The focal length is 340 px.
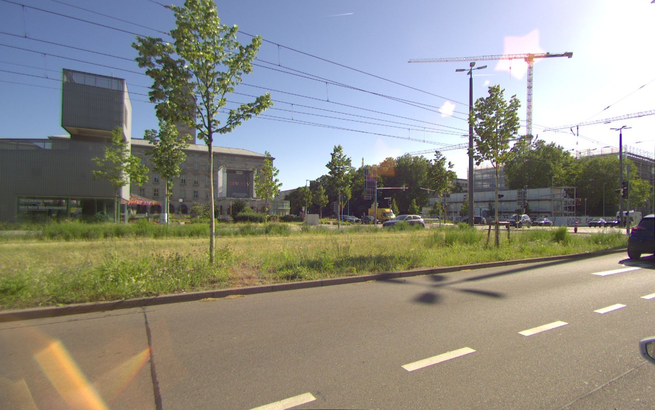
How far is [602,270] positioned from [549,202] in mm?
83882

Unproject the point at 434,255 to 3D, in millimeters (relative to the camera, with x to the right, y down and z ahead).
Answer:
(2913, 1278, 9392)

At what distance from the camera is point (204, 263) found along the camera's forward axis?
22.4 ft

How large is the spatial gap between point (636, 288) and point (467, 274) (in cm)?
312

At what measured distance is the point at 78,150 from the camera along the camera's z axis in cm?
3010

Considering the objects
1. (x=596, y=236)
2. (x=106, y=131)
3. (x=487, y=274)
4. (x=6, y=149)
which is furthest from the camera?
(x=106, y=131)

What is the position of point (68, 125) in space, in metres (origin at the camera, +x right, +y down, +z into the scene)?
(-23.69, -7.09, 30.47)

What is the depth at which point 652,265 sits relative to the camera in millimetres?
9749

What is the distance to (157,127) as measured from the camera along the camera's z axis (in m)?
15.8

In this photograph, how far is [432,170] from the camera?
27392mm

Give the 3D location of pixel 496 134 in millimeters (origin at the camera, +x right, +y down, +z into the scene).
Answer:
(6347, -2674, 12820)

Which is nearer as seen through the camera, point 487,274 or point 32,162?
point 487,274

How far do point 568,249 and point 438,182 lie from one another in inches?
615

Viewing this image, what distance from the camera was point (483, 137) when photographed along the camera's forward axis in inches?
498

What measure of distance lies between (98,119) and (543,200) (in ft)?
285

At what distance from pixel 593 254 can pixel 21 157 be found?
39280mm

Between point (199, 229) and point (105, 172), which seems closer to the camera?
point (199, 229)

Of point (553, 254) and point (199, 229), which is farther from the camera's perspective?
point (199, 229)

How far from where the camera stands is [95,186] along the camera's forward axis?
101 ft

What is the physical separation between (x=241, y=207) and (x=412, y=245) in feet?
149

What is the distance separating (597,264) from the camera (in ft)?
31.3

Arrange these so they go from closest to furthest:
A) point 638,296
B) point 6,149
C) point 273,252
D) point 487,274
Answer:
point 638,296 → point 487,274 → point 273,252 → point 6,149

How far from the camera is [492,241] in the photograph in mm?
12491
